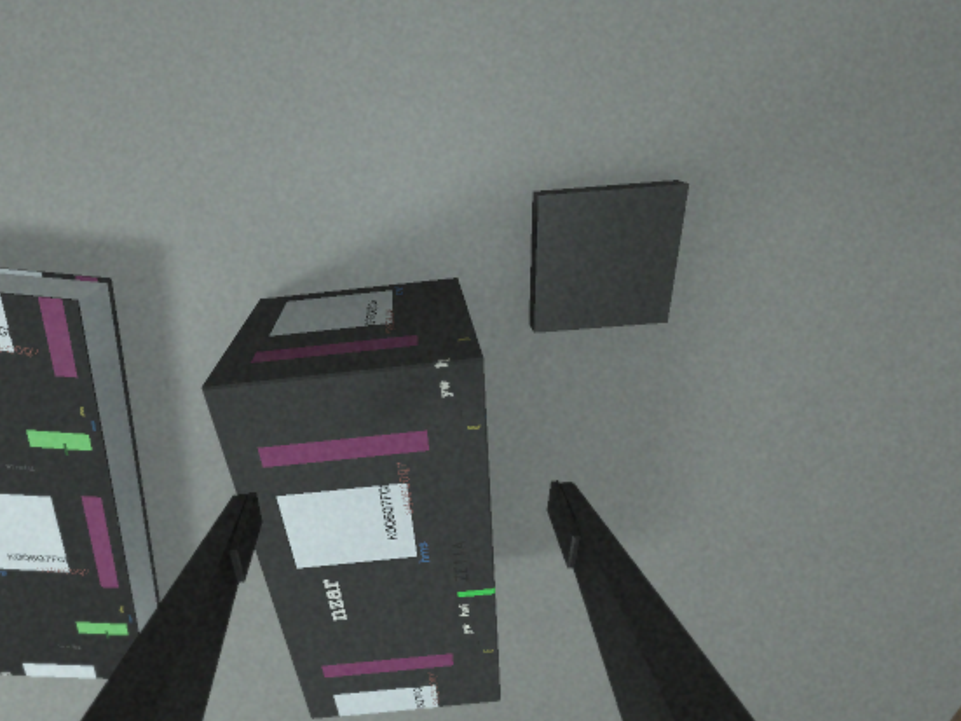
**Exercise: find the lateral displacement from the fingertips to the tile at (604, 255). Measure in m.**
About 0.082 m to the right, I think.

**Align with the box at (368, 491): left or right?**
My answer: left.

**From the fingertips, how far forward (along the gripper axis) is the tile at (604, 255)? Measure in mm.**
92 mm more.

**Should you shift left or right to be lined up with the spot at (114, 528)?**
Left, that's it.

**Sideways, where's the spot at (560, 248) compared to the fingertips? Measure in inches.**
2.5 in to the right to line up with the spot at (560, 248).

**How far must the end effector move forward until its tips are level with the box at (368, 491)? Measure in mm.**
It's 25 mm.

